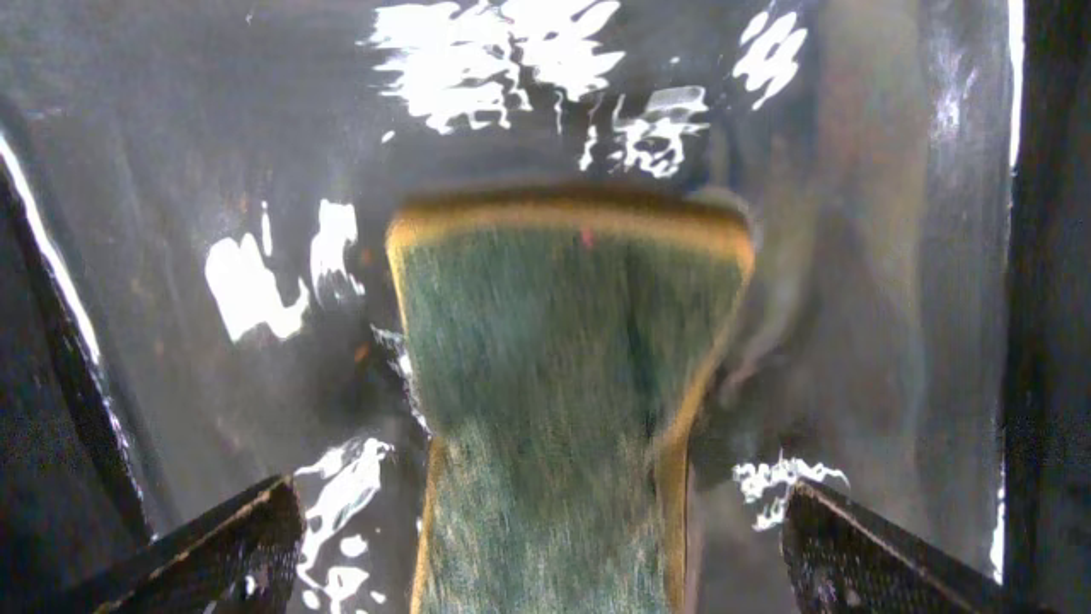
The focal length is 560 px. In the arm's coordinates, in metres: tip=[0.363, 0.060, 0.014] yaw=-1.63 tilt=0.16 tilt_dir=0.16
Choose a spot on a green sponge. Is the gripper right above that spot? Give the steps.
Green sponge: at (570, 287)
Where the gripper would land: (539, 504)
Offset right in the picture ≈ 0.004 m
Offset up in the picture ≈ 0.038 m
Picture right, in the arm's axes = (cos(yaw), sin(yaw)) = (cos(-1.63), sin(-1.63)) = (-0.059, -0.998)
Picture up, in the arm's axes = (-sin(yaw), cos(yaw)) = (0.998, -0.059)
Move = offset right · picture right + offset up · picture up = 0.004 · (-0.059, -0.998) + 0.038 · (0.998, -0.059) = (0.038, -0.006) m
New position = tip + move = (0.363, 0.060) + (0.038, -0.006) = (0.401, 0.054) m
Length of the move = √(0.038² + (-0.006)²) = 0.038 m
Lined up (within 0.02 m)? 0.038 ≥ 0.02, so no
